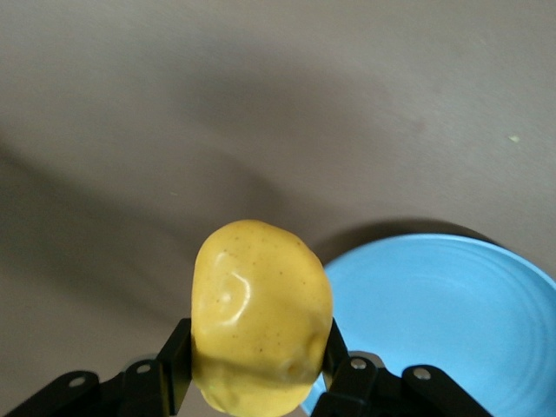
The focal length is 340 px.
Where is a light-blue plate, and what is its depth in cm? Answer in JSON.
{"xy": [443, 304], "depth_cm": 22.8}
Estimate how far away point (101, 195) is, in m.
0.262
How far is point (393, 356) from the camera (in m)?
0.247
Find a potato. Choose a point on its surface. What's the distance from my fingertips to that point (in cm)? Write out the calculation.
Where the fingertips would meet: pixel (258, 332), depth ≈ 16.4 cm
Potato: pixel (261, 304), depth ≈ 12.4 cm
Forward = object depth - fingertip depth = 12.4 - 16.4 = -4.0 cm
Right of the fingertips ≈ 0.4 cm
Down from the fingertips ≈ -2.5 cm
Straight-line distance = √(forward² + right² + down²) = √((-4.0)² + 0.4² + (-2.5)²) = 4.7 cm
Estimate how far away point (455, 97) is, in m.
0.194
